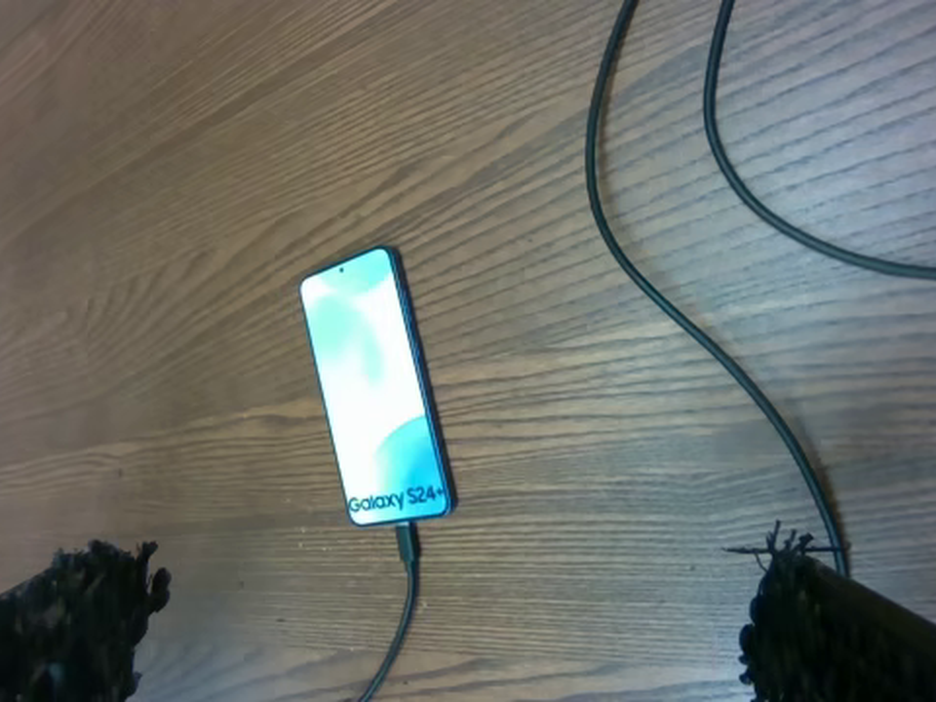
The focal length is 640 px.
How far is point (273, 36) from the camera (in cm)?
41.5
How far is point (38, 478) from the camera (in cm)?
58.0
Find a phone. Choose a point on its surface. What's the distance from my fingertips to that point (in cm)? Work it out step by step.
Where the fingertips would meet: at (455, 580), depth ≈ 9.5 cm
Phone: at (355, 299), depth ≈ 37.8 cm
Forward = object depth - fingertip depth = 37.8 - 9.5 = 28.3 cm
Right of the fingertips ≈ -6.0 cm
Down from the fingertips ≈ -6.4 cm
Distance = sqrt(forward^2 + right^2 + down^2) = sqrt(28.3^2 + (-6.0)^2 + (-6.4)^2) = 29.6 cm
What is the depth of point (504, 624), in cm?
34.6
